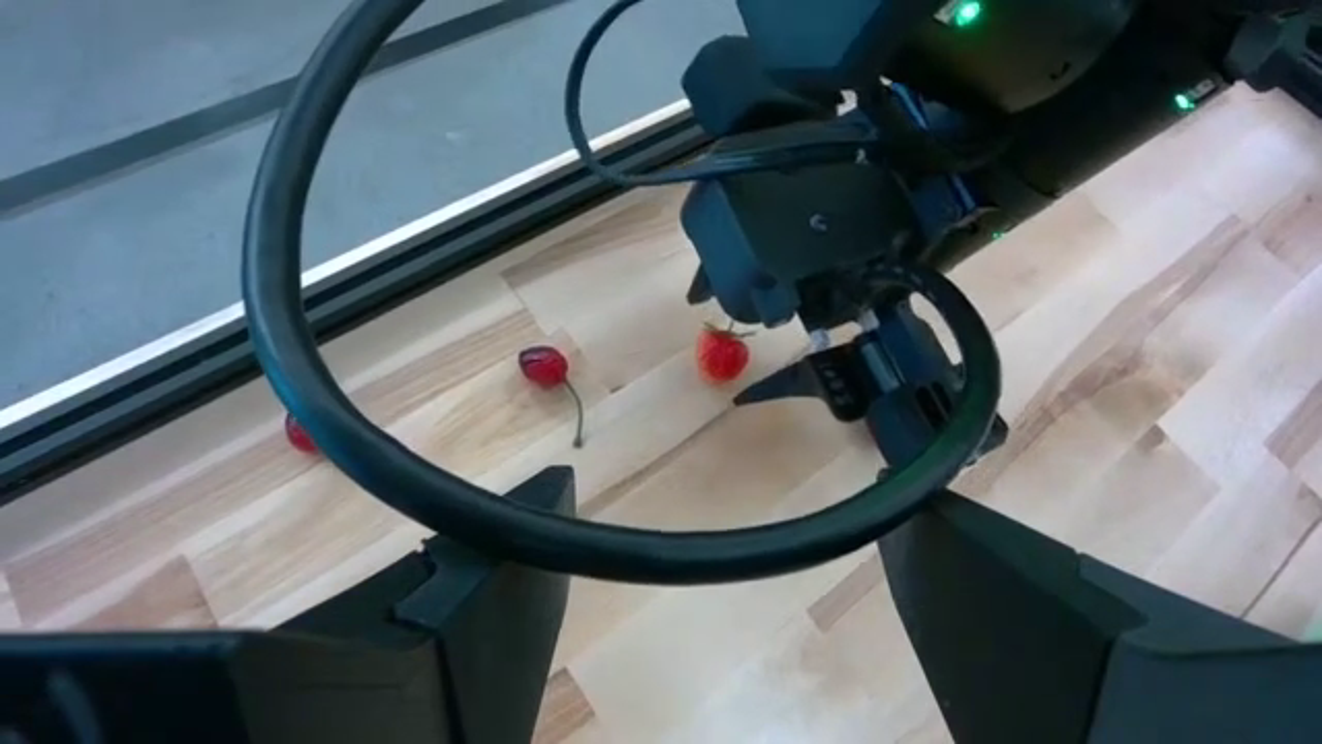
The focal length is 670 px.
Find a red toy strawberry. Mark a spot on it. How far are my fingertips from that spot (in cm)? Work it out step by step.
Where the fingertips would meet: at (728, 496), depth ≈ 11.0 cm
Red toy strawberry: at (724, 350), depth ≈ 32.9 cm
Ahead = object depth - fingertip depth = 32.9 - 11.0 = 21.9 cm
Right of the fingertips ≈ 1.8 cm
Down from the fingertips ≈ -3.3 cm
Straight-line distance = √(ahead² + right² + down²) = √(21.9² + 1.8² + (-3.3)²) = 22.2 cm
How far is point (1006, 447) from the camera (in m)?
0.340
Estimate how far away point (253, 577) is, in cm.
27.1
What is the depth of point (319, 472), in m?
0.292
